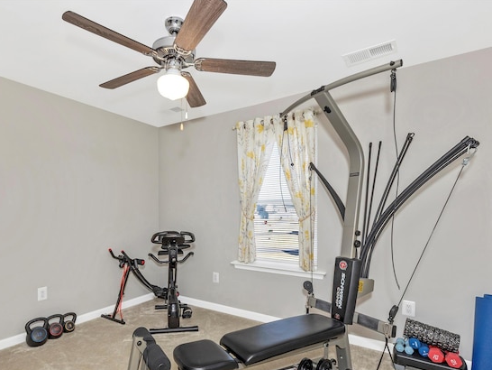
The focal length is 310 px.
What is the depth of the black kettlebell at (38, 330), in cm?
285.9
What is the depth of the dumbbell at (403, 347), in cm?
244.9
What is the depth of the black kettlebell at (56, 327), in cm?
300.6
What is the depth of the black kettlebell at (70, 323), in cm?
315.9
